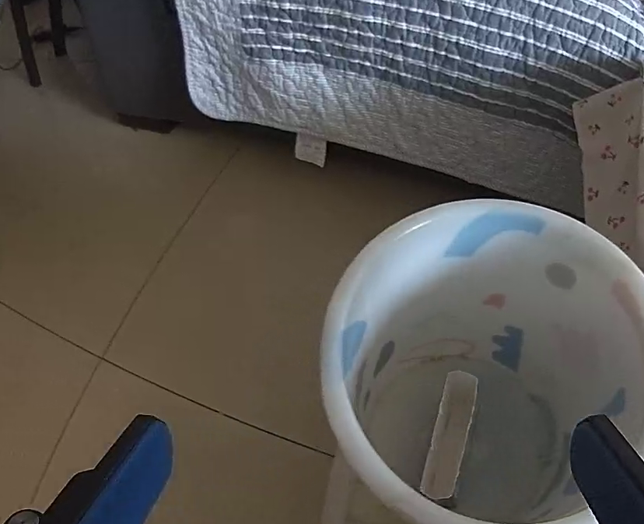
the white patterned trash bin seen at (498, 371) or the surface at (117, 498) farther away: white patterned trash bin seen at (498, 371)
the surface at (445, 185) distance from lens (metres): 0.666
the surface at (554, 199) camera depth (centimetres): 51.8
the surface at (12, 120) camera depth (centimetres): 84.8
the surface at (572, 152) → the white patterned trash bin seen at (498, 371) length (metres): 0.268
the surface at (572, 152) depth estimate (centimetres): 45.8
